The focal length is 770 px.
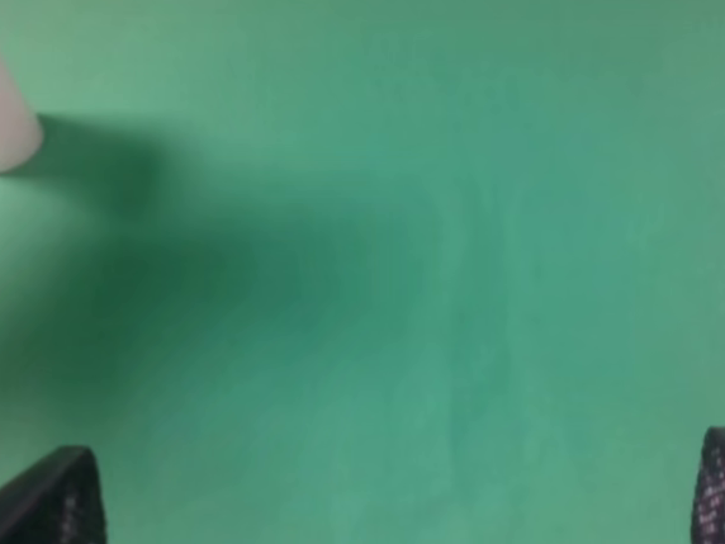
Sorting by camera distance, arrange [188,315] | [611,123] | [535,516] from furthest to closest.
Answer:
[611,123], [188,315], [535,516]

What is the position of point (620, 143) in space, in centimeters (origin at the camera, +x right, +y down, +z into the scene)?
(14.8, -7.3, 44.4)

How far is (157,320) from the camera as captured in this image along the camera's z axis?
0.40 meters

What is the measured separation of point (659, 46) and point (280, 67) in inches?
9.33

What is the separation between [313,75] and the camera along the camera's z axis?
0.49m

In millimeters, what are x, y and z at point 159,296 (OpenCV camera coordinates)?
(-107, 13, 408)

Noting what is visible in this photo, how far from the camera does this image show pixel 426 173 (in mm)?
440

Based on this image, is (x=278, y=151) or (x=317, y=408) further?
(x=278, y=151)

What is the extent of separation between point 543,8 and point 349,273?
23.6cm

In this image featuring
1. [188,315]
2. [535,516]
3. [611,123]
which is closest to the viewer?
[535,516]

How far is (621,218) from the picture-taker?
0.42 m

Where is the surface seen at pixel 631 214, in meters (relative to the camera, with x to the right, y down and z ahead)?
(0.145, -0.031, 0.417)

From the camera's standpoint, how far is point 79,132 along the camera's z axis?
473mm

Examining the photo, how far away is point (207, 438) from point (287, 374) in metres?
0.05

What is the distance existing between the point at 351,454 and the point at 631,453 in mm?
127

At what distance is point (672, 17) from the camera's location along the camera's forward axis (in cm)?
49.7

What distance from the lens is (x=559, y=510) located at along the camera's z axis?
0.34 m

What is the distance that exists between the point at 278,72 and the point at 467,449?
0.880ft

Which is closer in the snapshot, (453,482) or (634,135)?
(453,482)

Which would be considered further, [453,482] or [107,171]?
[107,171]

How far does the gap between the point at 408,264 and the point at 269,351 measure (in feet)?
0.28

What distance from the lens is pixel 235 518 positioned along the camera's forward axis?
1.130 feet

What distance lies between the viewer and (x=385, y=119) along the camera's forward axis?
0.46m
